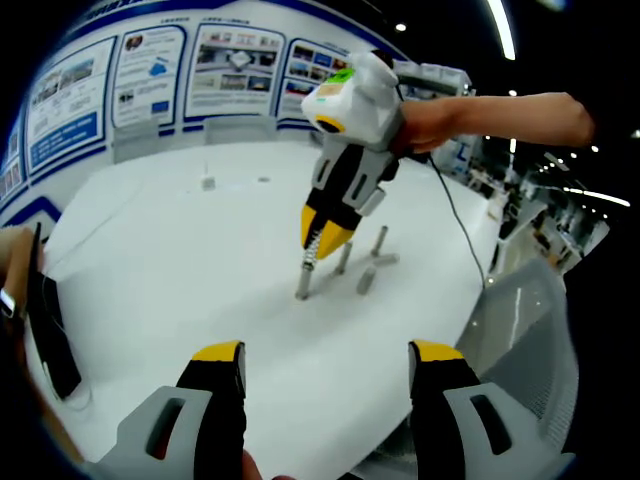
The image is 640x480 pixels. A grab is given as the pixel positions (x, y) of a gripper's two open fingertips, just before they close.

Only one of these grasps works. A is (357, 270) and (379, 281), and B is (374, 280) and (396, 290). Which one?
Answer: A

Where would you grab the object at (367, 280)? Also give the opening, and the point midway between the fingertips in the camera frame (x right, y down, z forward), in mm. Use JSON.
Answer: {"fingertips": [[356, 272], [379, 283]], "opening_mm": 42, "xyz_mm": [70, 52, 327]}

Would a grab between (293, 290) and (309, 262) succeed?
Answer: Yes

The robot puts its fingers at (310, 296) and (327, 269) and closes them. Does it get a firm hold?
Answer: No

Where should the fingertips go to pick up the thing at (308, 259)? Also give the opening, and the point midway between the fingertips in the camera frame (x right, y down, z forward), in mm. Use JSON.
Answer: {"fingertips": [[280, 276], [329, 277]], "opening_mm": 60, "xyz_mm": [-21, 38, 253]}

